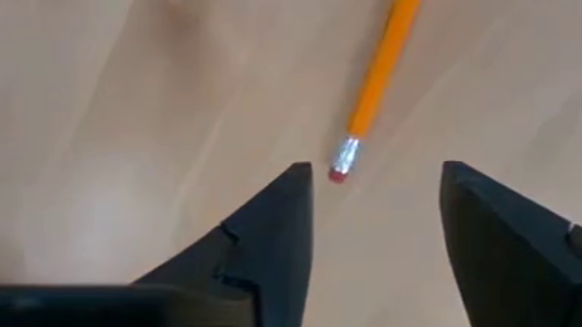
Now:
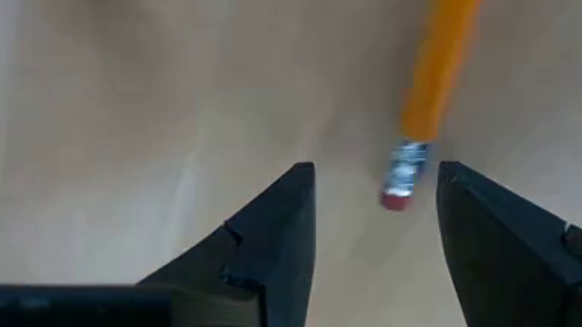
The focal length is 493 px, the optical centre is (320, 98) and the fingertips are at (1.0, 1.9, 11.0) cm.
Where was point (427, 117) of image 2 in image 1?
[364, 123]
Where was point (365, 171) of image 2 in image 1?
[320, 155]
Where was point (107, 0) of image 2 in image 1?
[181, 32]
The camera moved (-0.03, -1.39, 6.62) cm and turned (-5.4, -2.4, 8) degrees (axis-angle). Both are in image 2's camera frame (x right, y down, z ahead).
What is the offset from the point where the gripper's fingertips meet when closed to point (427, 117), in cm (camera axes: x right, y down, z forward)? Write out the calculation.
In image 1: (364, 123)
Lens distortion: small
Without the rotation = (364, 123) rotated by (5.4, 2.4, -8) degrees = (385, 69)
Parallax in y = 69 − 117 = -48 px
Pixels from centre = 69 − 98 = -29 px
Depth = (focal length × move down − pixels from centre × move ahead) ÷ parallax = (493 × (-1.39) − (-29) × 6.62) ÷ (-48) = (-685.27 − (-191.98)) ÷ (-48) = -493.29 ÷ (-48) = 10.3 cm
Right of the camera = (x − centre x) × depth ÷ focal length = (427 − 320) × 10.3 ÷ 493 = 2.2 cm
Down from the camera = (y − centre y) × depth ÷ focal length = (117 − 98) × 10.3 ÷ 493 = 0.4 cm
From the fingertips = (right, down, depth) − fingertips = (2.2, 0.4, 10.3) − (1.0, 1.9, 11.0) = (1.2, -1.5, -0.7) cm
Would closing now pinch that exact spot? maybe
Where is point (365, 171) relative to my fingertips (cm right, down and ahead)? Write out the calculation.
In image 1: (320, 155)
Lens distortion: small
Without the rotation = (320, 155) rotated by (5.4, 2.4, -8) degrees = (345, 106)
Parallax in y = 106 − 171 = -65 px
Pixels from centre = 106 − 98 = 8 px
Depth = (focal length × move down − pixels from centre × move ahead) ÷ parallax = (493 × (-1.39) − 8 × 6.62) ÷ (-65) = (-685.27 − 52.96) ÷ (-65) = -738.23 ÷ (-65) = 11.4 cm
Right of the camera = (x − centre x) × depth ÷ focal length = (365 − 320) × 11.4 ÷ 493 = 1.0 cm
Down from the camera = (y − centre y) × depth ÷ focal length = (171 − 98) × 11.4 ÷ 493 = 1.7 cm
From the fingertips = (right, down, depth) − fingertips = (1.0, 1.7, 11.4) − (1.0, 1.9, 11.0) = (0.0, -0.2, 0.4) cm
Would closing now pinch that exact spot? yes
